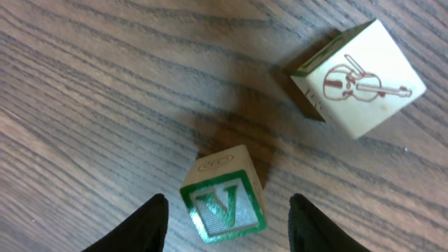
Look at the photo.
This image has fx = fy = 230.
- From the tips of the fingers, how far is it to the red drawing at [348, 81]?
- approximately 2.7 inches
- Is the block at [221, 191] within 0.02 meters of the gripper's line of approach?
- yep
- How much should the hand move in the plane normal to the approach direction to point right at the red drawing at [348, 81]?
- 1.7 inches to the right / 2.0 inches up
